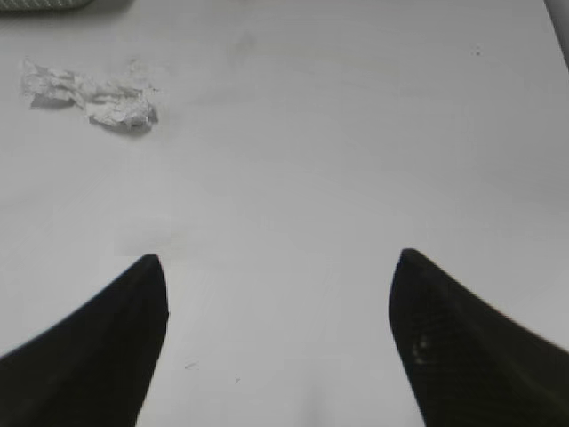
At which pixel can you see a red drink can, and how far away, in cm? no red drink can in view
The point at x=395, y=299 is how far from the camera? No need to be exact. 12 cm
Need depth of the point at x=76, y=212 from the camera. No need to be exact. 34 cm
